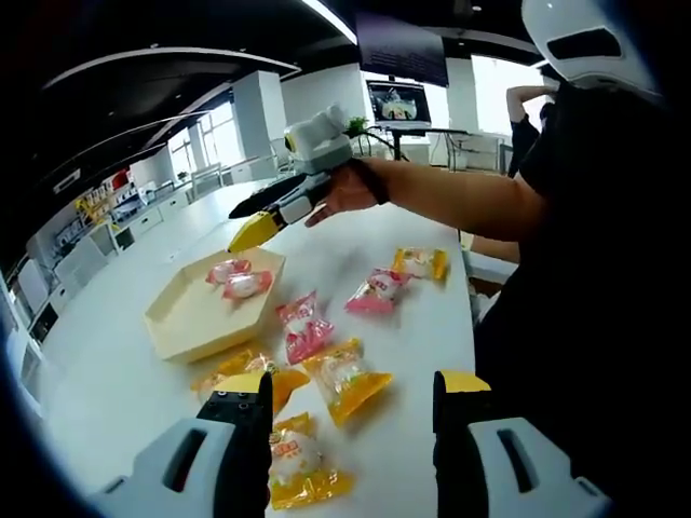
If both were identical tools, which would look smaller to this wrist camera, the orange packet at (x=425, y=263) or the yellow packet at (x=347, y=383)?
the orange packet
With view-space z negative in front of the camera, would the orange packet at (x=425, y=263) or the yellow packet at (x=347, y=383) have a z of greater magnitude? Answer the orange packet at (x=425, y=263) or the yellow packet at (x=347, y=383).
the orange packet
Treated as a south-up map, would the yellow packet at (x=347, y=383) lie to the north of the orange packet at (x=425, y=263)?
yes
